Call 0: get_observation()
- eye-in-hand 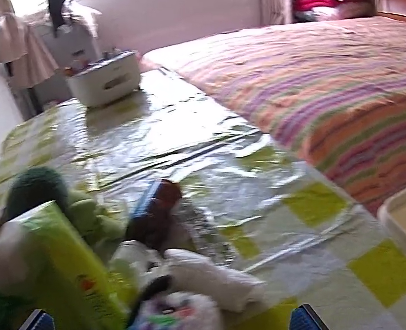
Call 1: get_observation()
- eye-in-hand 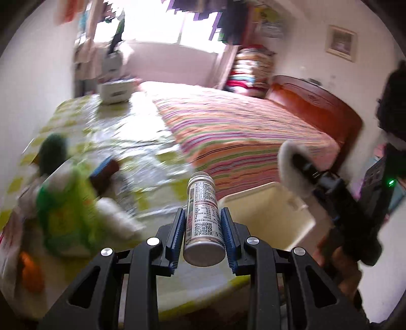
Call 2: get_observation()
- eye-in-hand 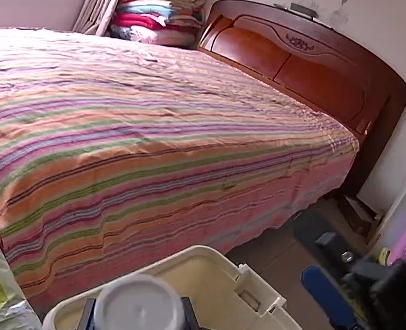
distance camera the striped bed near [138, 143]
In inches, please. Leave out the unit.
21.0
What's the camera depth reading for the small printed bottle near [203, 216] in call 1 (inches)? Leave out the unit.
4.1
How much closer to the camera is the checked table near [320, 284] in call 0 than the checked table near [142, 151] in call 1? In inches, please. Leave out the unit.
6.4
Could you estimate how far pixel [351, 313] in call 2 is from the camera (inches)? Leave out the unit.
8.1
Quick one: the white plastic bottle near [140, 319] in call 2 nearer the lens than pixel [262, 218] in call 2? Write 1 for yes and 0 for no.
1
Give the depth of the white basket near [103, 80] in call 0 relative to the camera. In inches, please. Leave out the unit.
30.6
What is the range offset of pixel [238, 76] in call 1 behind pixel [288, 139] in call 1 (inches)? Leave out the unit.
64.5
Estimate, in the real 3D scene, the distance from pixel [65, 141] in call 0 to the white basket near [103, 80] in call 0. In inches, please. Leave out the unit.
8.6
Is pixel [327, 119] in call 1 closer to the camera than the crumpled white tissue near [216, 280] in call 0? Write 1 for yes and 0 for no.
0
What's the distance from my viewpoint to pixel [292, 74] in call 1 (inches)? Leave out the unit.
75.3
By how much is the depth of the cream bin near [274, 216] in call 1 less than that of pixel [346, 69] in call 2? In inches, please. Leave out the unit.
62.5
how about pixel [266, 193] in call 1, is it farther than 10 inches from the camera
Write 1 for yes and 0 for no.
1
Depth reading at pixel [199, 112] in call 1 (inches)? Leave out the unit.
28.7
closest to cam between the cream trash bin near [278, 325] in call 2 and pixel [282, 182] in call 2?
cream trash bin near [278, 325] in call 2
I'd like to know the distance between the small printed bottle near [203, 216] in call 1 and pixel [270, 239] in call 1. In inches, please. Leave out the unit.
16.2
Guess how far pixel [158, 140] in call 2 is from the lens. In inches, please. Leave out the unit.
22.5
